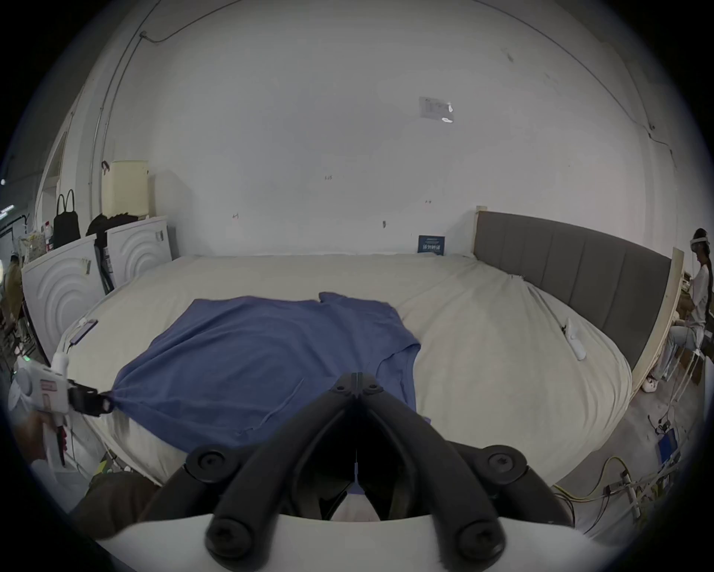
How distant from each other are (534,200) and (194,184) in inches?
98.47

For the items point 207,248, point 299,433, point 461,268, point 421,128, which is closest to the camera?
point 299,433

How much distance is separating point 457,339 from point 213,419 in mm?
502

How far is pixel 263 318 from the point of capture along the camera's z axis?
50.0 cm

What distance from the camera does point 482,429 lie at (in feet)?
0.77

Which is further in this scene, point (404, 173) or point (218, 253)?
point (218, 253)

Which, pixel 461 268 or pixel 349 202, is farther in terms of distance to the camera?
pixel 349 202

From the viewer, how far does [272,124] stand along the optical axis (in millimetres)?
1002

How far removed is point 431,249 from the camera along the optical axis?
50.73 inches

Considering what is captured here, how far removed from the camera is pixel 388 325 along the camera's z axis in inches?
18.90

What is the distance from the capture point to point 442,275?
0.83 m

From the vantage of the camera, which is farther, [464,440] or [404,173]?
[404,173]

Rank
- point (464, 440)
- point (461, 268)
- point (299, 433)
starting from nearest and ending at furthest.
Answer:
point (299, 433)
point (464, 440)
point (461, 268)

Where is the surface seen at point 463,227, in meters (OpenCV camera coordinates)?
(0.689, -0.383, 1.231)

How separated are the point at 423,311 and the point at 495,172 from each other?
4.069 feet

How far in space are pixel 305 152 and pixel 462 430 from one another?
1.40m

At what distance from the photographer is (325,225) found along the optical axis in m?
1.24

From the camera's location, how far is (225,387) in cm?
29.1

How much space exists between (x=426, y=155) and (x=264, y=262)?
3.688ft

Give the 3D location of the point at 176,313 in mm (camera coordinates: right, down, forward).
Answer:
(-556, 84, 490)

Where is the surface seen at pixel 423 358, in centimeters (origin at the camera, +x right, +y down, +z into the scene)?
(13.2, 14.3, 39.2)

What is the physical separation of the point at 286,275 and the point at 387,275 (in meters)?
0.41

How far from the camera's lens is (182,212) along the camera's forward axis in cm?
118.7
